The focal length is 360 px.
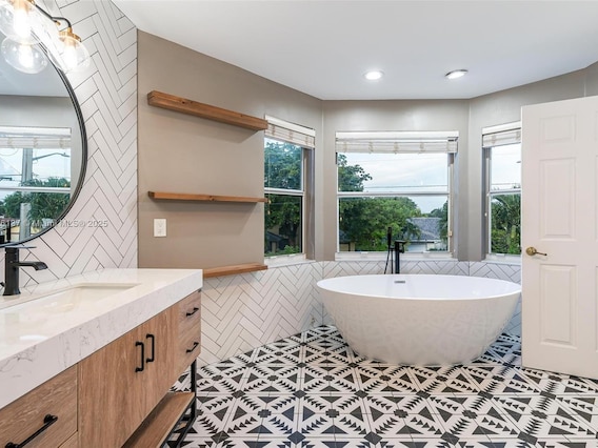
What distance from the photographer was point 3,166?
5.23 feet

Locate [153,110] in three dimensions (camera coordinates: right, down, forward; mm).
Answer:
(-1014, -789, 2547)

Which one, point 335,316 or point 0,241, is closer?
point 0,241

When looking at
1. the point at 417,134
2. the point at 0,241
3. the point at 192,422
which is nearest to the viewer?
the point at 0,241

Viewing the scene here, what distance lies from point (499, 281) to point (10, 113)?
366 cm

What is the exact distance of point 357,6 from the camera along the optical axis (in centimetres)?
221

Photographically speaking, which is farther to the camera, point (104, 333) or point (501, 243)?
point (501, 243)

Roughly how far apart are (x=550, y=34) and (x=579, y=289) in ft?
5.98

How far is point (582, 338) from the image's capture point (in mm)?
2532

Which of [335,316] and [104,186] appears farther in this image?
[335,316]

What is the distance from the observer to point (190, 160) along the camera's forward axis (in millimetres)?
2756

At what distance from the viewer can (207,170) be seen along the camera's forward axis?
287 centimetres

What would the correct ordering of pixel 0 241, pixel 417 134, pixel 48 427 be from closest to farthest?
pixel 48 427 < pixel 0 241 < pixel 417 134

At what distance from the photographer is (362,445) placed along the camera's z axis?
183 centimetres

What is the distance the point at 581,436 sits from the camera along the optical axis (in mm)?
1853

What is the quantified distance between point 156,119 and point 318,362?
2199 mm

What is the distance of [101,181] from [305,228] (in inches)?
83.4

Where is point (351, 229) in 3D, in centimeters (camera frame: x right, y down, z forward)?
(58, 6, 398)

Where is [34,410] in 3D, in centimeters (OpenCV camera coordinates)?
(-61, 43, 85)

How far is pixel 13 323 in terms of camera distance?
104 centimetres

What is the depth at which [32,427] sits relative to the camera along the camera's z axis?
845mm

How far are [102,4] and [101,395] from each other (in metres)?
2.18

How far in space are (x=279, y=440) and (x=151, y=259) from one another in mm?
1430
